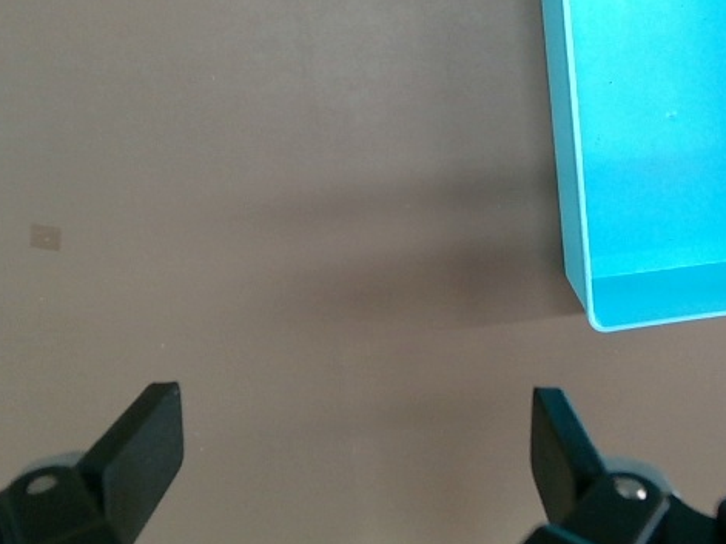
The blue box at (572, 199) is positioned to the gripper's right.
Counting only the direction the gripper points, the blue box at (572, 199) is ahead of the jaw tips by 35 cm.
